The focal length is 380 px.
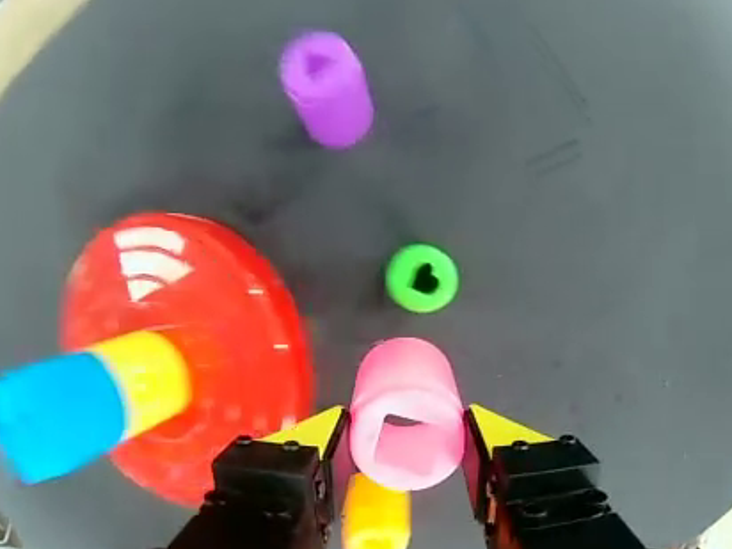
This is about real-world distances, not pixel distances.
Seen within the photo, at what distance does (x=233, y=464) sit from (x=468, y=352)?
0.458 ft

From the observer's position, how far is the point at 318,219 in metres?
0.193

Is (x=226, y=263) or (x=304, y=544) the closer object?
(x=304, y=544)

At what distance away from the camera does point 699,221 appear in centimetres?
16.9

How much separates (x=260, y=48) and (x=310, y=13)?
0.124 ft

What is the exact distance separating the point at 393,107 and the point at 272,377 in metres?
0.152

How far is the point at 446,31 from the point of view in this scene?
0.604ft

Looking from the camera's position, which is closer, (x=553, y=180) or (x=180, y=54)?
(x=553, y=180)

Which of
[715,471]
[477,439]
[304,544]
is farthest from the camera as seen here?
[715,471]

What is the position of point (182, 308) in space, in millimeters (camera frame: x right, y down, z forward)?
(-96, 17, 179)

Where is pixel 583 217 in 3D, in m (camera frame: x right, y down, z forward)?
(0.118, -0.032, 0.179)

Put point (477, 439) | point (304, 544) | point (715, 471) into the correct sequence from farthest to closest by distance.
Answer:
point (715, 471)
point (477, 439)
point (304, 544)

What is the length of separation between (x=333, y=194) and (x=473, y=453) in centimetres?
14.3

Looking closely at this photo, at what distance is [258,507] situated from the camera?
67 mm

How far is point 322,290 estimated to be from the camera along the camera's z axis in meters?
0.193

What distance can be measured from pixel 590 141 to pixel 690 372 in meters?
0.166

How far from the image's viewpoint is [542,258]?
0.596ft

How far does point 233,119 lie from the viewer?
0.197 m

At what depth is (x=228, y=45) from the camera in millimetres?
197

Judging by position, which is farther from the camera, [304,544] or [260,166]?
[260,166]

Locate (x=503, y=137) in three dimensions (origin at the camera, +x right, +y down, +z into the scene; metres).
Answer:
(0.072, -0.074, 0.183)

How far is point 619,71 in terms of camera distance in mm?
173

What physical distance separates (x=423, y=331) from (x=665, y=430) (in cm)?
18.2
